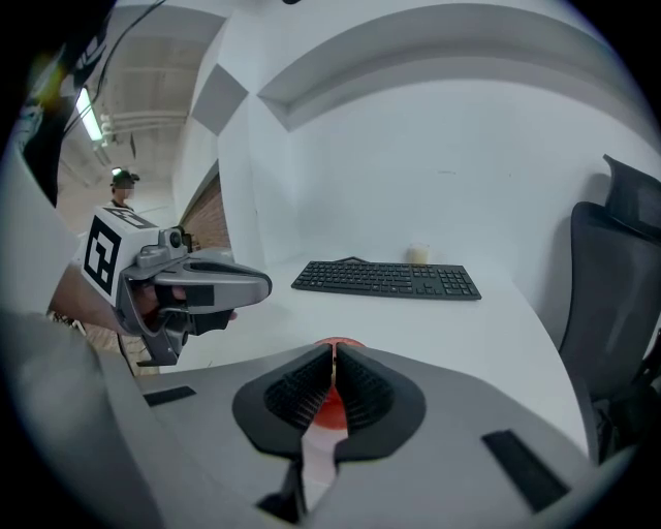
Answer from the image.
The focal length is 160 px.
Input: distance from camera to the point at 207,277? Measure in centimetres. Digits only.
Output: 11.3
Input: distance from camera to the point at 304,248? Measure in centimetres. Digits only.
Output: 77.8
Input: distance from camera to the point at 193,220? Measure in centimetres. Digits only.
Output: 232.9
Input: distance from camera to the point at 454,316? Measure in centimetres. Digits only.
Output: 25.2
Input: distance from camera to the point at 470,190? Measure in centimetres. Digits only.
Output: 32.3
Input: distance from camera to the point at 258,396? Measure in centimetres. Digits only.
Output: 4.8
